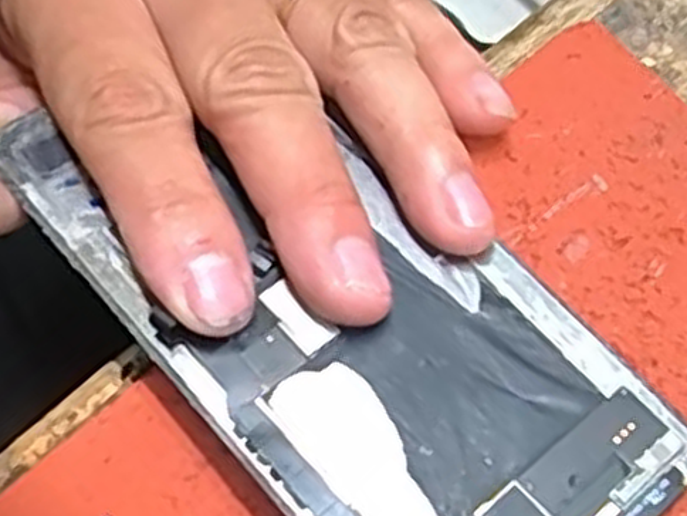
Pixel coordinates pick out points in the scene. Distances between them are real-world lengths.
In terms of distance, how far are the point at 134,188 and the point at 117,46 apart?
0.030m

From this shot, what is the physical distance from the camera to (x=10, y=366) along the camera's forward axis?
0.385 metres

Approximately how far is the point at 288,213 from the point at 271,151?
13 millimetres

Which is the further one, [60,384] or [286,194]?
[60,384]

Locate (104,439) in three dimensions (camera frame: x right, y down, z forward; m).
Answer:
(-0.045, 0.034, 0.193)

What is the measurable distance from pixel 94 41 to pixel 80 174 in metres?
0.025

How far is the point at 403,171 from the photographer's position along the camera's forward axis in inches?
7.69

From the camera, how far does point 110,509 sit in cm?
18.8

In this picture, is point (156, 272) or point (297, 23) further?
point (297, 23)

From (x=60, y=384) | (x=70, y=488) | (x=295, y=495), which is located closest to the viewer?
(x=295, y=495)

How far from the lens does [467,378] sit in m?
0.183

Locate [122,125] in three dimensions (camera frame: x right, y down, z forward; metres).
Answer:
(-0.040, -0.024, 0.189)

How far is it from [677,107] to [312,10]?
0.079 meters

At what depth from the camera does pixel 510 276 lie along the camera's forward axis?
19.4 cm

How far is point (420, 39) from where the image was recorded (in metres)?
0.210

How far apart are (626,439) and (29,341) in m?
0.264

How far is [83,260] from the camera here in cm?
19.2

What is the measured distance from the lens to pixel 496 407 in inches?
7.07

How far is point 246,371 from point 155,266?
24 millimetres

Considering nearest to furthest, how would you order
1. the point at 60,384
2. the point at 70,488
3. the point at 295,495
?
the point at 295,495 → the point at 70,488 → the point at 60,384

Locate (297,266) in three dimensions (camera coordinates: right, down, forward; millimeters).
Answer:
(-8, 2, 182)

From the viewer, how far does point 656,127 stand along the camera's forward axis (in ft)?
0.678

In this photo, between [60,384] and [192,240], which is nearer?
[192,240]
